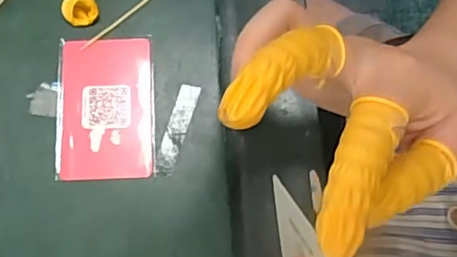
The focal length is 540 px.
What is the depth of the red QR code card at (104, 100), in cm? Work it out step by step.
Edges: (106, 38), (106, 180)
Real size ≈ 8.5 cm
Apparent size = 180 - 38 = 142 px
Distance from the camera = focal length × real size / apparent size = 540 × 8.5 / 142 = 32.3 cm
